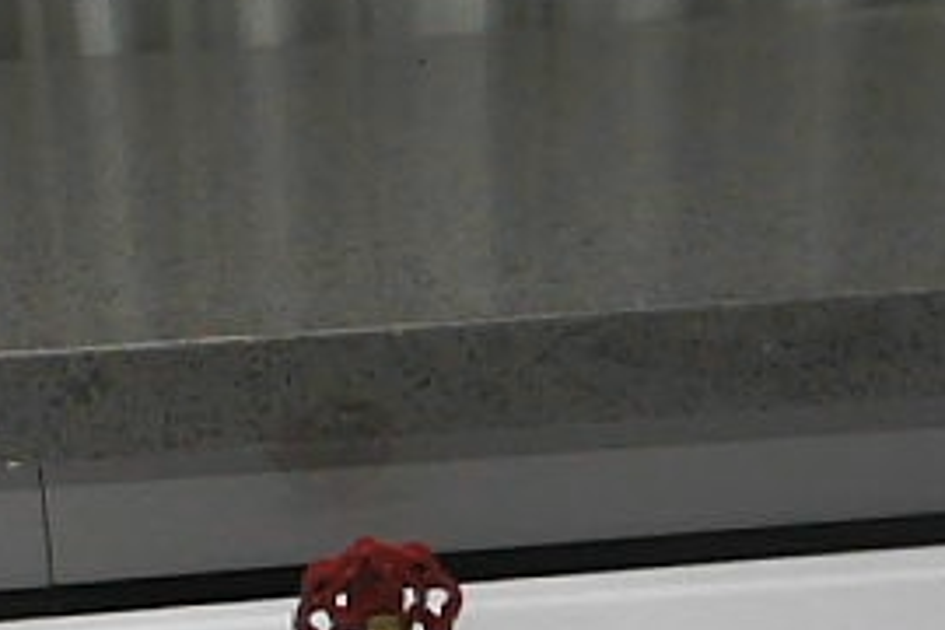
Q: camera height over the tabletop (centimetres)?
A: ~27.0 centimeters
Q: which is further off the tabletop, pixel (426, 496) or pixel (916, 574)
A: Pixel (426, 496)
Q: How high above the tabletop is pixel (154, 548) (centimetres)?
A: ~1.9 centimeters
